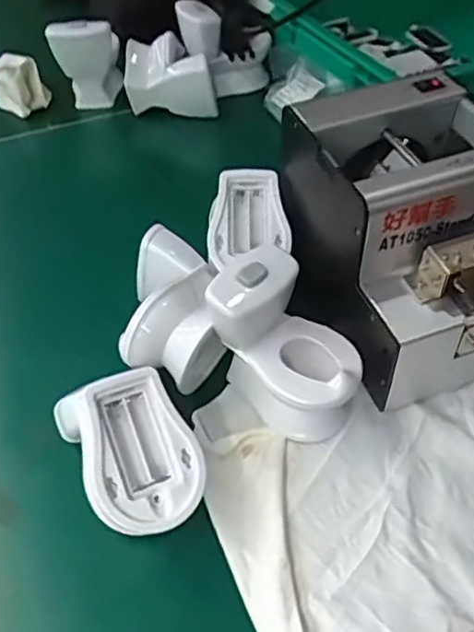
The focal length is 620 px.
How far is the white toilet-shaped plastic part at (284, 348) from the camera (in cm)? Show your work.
Opposite edges: (224, 266), (336, 433)
Actual size: about 13.5 cm
Size in the image = sqrt((336 - 224)^2 + (433 - 266)^2) = 201 px
Distance from the camera = focal length * actual size / size in the image = 620 * 13.5 / 201 = 41.6 cm
